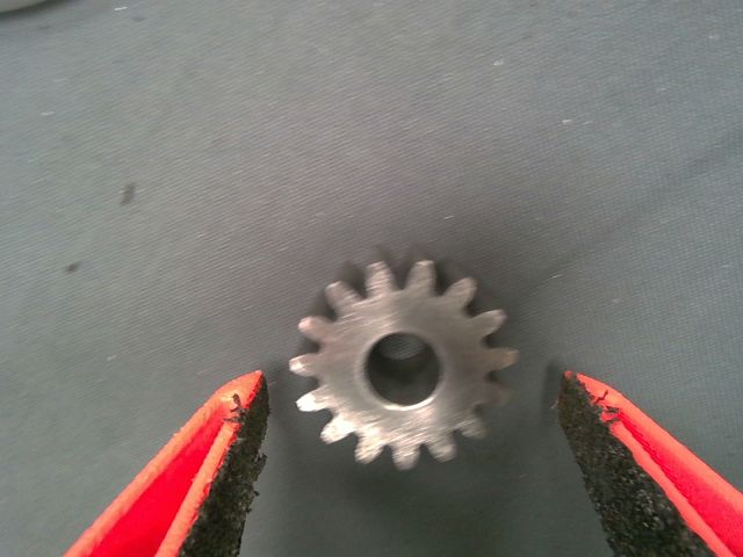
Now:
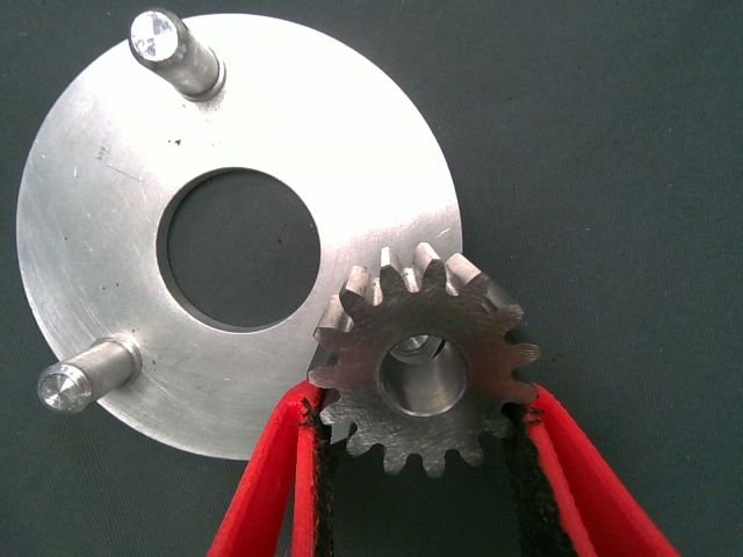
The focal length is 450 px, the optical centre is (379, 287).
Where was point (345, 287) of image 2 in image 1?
moved
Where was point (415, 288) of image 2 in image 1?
moved
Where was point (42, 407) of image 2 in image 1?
out of view
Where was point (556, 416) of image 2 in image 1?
on the gripper
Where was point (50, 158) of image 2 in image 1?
out of view
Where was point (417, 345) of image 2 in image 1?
moved
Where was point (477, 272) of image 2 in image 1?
moved
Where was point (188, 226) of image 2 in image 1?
out of view
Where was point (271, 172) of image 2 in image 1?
out of view
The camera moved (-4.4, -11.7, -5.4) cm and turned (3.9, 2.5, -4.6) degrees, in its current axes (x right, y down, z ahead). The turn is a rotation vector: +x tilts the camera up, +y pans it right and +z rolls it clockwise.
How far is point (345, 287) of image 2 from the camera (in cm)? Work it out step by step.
Match in image 1: it moved, so can't triangulate
Estimated depth: about 7.7 cm
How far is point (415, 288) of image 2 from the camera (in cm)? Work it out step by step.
Match in image 1: it moved, so can't triangulate
Estimated depth: about 7.5 cm
